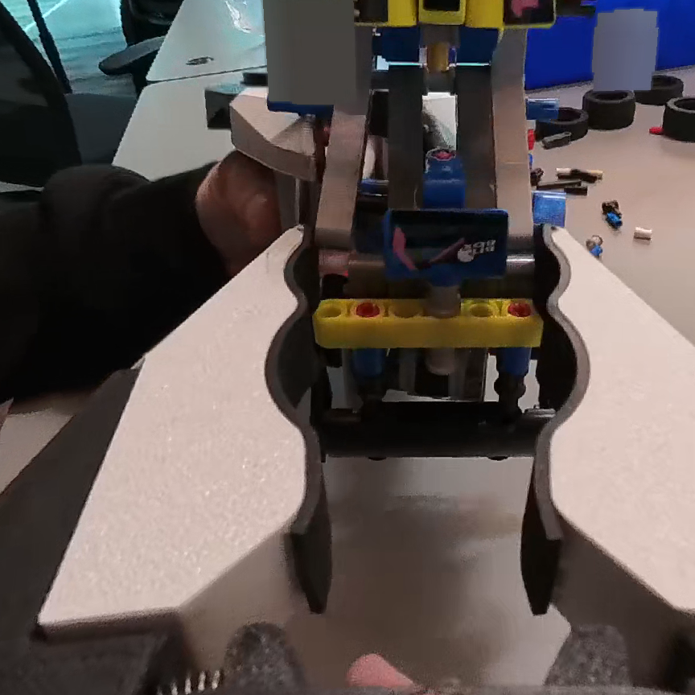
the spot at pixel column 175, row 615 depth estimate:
3 inches
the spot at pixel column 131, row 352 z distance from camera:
13 inches
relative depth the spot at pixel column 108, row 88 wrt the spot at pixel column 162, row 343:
132 inches
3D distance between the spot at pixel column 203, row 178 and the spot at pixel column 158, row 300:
2 inches
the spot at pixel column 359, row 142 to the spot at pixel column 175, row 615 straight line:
4 inches
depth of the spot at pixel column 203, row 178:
11 inches
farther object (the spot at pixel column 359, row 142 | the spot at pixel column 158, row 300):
the spot at pixel column 158, row 300
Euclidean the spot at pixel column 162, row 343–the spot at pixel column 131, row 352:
9 inches
